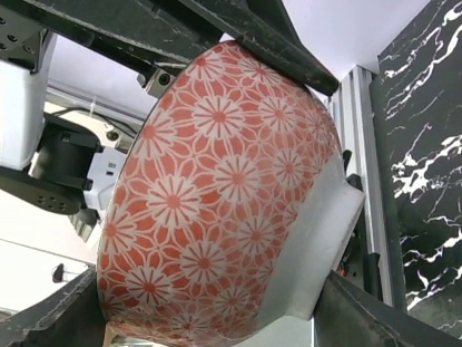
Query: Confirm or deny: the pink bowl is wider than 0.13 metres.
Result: no
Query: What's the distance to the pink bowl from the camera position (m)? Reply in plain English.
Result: Depth: 0.114 metres.
